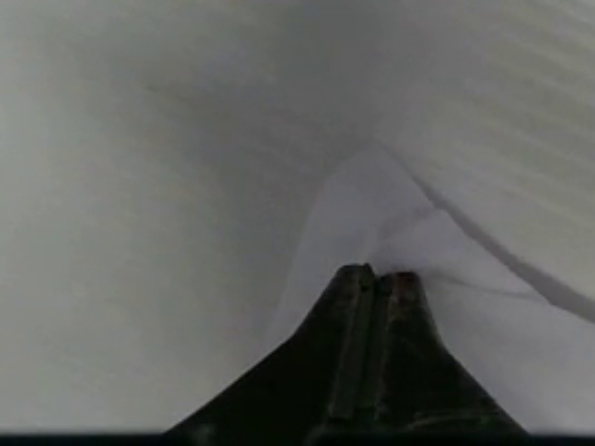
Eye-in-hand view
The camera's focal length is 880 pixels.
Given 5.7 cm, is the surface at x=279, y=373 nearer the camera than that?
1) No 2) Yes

1)

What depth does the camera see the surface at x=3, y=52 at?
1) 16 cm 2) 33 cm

1)

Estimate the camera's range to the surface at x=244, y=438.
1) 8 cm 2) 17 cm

1)

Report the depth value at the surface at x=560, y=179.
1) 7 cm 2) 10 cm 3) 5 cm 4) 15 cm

4)

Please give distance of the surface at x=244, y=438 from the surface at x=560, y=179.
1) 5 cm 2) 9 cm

2)

